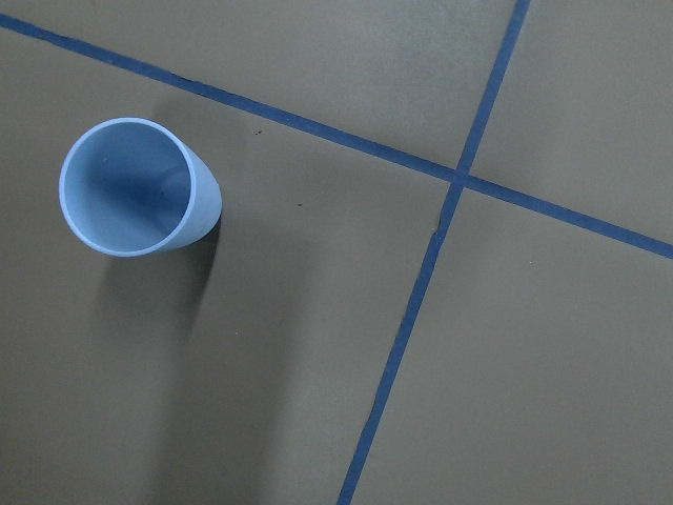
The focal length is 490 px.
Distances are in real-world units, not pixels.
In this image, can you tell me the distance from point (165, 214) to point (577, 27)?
13.76 inches

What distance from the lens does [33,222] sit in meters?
0.38

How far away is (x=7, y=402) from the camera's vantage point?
1.253 ft

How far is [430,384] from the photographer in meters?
0.38

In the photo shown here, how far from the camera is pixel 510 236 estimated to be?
1.228ft

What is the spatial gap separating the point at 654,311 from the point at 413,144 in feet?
0.74

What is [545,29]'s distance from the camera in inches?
14.74

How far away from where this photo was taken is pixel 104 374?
381 millimetres

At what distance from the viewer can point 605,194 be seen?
1.224 ft

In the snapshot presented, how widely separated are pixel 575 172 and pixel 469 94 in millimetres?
101

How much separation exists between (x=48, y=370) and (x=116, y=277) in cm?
9.1

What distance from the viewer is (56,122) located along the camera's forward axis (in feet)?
1.25

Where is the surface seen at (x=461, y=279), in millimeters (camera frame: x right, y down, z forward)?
(95, 22, 375)

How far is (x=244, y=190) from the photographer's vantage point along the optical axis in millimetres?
379

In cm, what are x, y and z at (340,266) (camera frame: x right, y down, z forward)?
(0.2, 1.2, 37.7)

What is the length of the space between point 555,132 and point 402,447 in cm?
27.1

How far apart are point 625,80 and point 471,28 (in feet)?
0.41

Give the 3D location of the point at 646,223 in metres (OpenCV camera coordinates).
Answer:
(0.237, -0.021, 0.372)
